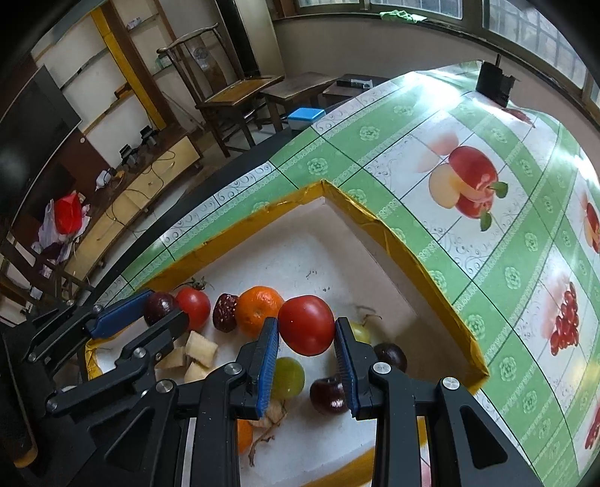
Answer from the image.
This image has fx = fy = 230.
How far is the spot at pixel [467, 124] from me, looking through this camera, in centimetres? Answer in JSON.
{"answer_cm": 17.1}
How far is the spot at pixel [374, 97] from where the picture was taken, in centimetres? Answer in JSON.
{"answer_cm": 20.8}
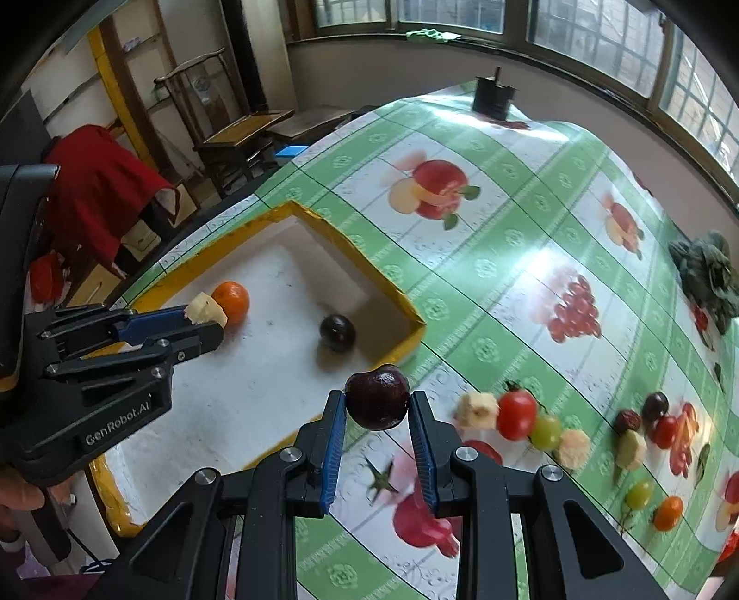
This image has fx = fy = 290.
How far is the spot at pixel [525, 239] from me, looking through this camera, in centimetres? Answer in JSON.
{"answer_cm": 26.3}
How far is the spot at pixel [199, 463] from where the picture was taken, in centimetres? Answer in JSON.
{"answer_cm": 16.7}
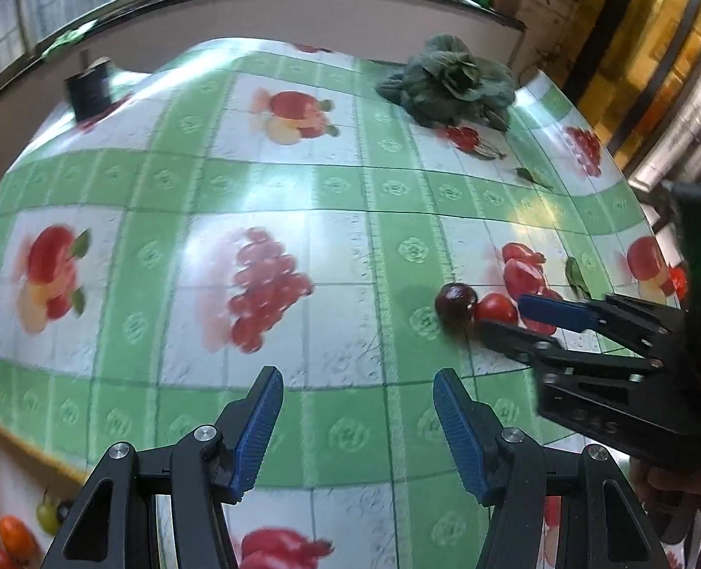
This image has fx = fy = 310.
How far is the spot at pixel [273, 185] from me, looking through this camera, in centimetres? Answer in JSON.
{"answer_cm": 24.8}
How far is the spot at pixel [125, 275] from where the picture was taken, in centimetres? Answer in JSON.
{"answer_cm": 18.9}
